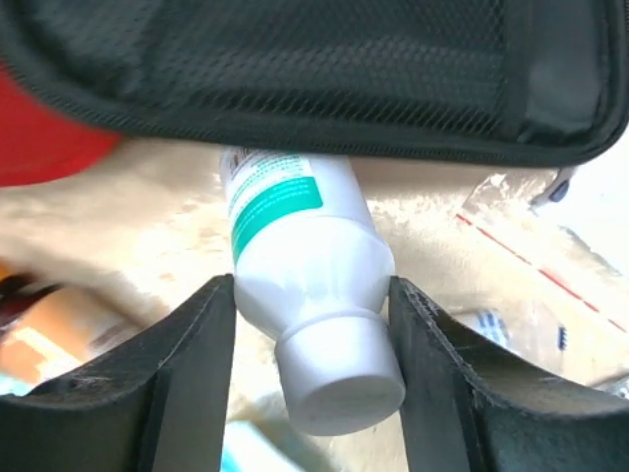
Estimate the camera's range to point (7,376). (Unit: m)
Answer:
Roughly 0.212 m.
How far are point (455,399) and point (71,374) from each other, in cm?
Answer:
Straight line: 6.2 cm.
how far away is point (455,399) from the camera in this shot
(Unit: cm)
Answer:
That's 8.6 cm.
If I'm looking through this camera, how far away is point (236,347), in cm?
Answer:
It's roughly 23.8 cm from the lens.
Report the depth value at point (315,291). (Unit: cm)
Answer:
Point (315,291) sits about 12.5 cm away.
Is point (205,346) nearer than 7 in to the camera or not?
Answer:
yes
